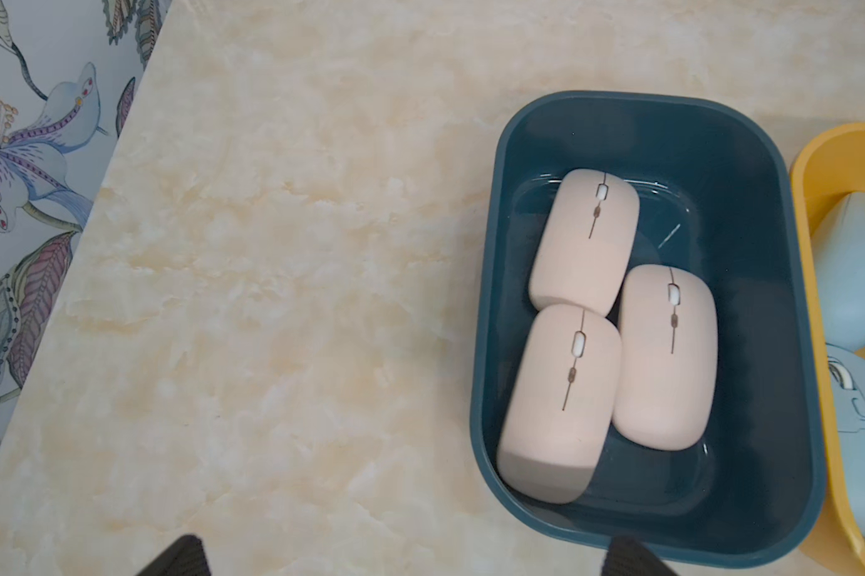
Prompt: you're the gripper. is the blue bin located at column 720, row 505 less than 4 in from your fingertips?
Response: No

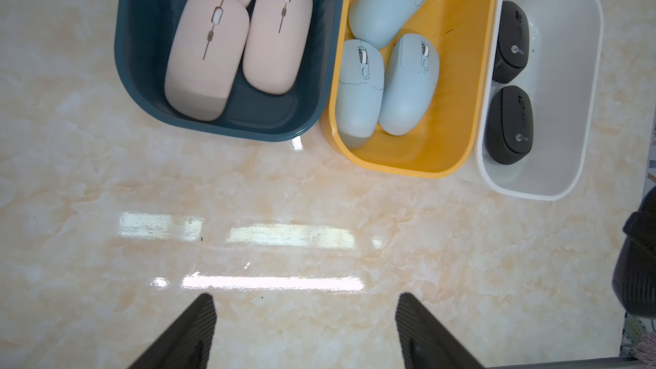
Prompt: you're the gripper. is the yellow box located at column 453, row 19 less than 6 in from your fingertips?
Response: No

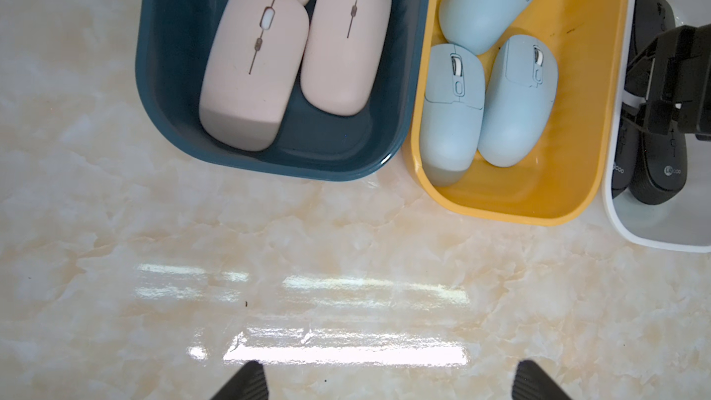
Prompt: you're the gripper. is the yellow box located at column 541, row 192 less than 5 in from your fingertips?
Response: No

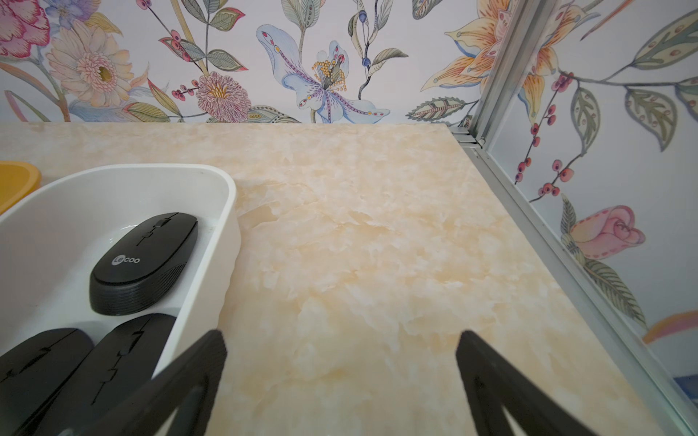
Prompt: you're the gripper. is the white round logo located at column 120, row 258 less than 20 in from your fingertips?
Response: Yes

